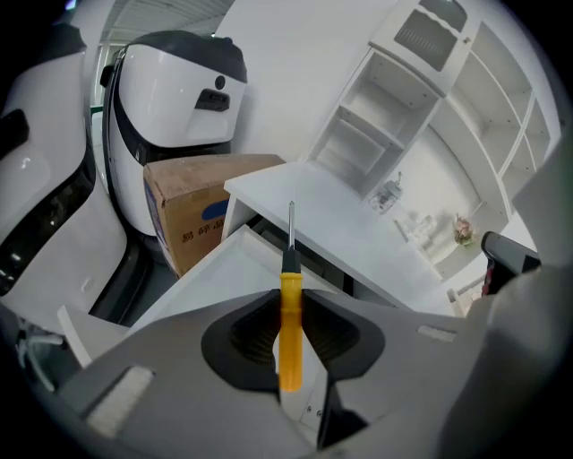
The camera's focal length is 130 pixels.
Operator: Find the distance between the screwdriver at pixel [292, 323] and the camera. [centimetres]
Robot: 9.5 cm
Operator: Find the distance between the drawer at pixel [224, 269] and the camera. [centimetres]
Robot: 30.1 cm
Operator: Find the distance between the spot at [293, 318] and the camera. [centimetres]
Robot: 9.6 cm
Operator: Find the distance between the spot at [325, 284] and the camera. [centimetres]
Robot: 30.1 cm
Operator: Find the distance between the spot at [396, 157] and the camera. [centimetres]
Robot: 35.3 cm
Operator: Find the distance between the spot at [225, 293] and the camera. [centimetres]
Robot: 26.8 cm
